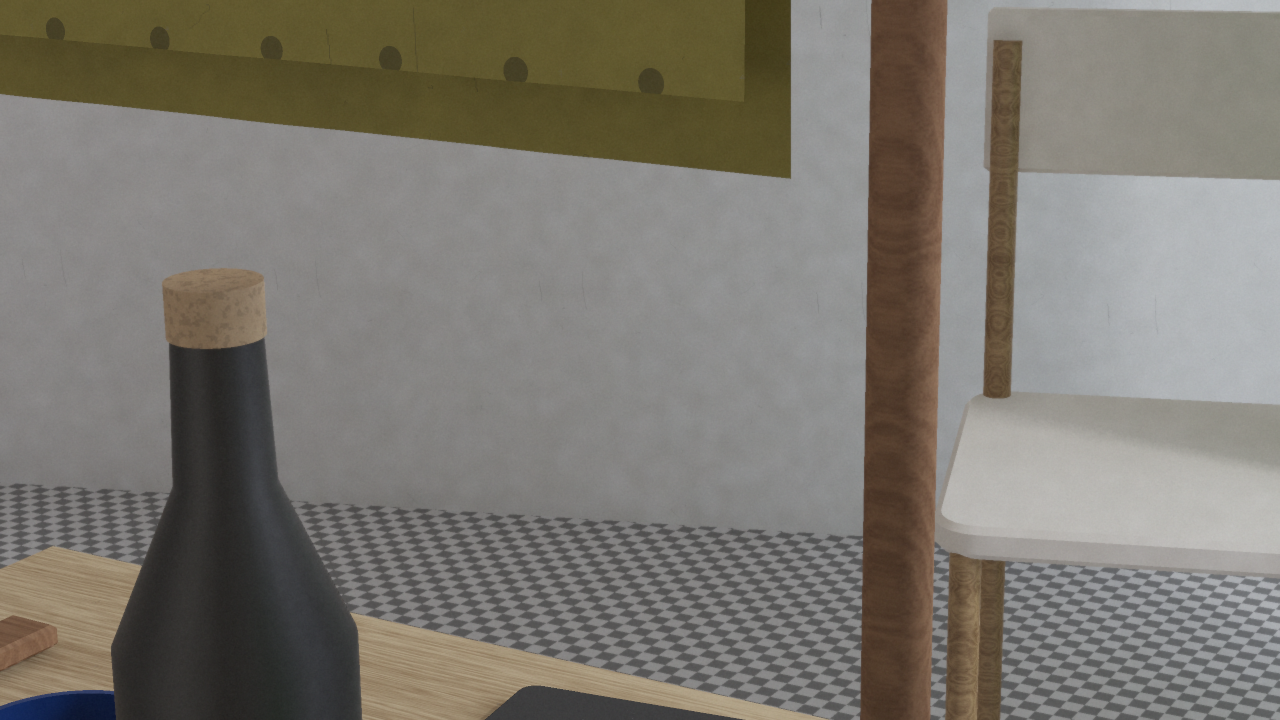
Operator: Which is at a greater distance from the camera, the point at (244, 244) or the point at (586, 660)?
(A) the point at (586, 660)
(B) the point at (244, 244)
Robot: (B) the point at (244, 244)
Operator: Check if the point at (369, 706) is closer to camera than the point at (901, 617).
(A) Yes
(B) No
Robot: (B) No
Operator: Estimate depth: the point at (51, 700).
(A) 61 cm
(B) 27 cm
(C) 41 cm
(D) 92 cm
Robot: (D) 92 cm
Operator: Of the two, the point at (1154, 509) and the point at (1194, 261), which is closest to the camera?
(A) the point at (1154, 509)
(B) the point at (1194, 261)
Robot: (A) the point at (1154, 509)
